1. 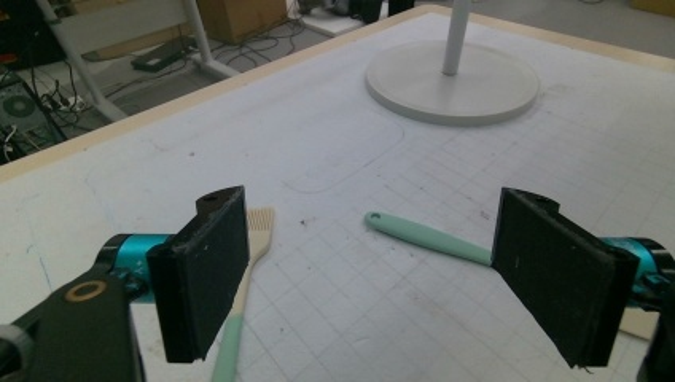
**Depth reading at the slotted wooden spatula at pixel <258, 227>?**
10.7 inches.

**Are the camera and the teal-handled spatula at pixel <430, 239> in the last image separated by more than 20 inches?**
No.

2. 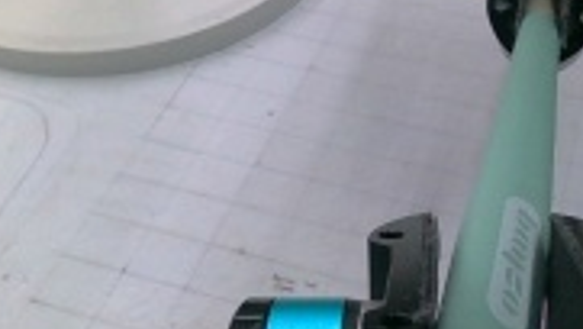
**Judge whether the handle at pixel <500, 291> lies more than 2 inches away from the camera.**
Yes.

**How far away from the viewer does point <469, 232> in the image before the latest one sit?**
10.5 inches.

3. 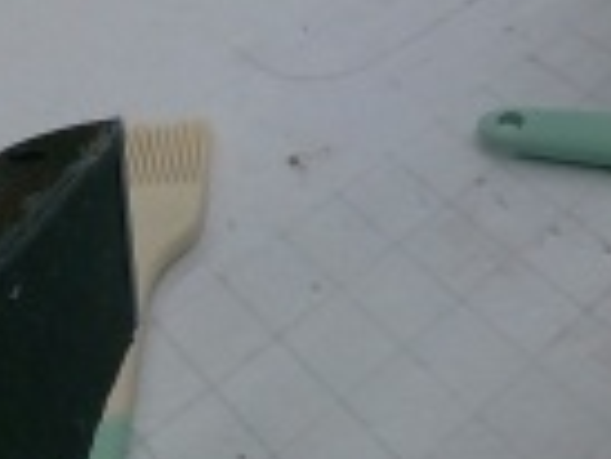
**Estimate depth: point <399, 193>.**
10.4 inches.

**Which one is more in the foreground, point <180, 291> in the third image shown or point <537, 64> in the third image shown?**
Point <180, 291> in the third image shown.

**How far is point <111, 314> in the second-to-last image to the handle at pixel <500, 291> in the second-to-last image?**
7.2 inches.

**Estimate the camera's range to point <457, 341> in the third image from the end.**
8.2 inches.

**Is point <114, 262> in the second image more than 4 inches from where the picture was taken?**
Yes.

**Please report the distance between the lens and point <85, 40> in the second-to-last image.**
12.8 inches.

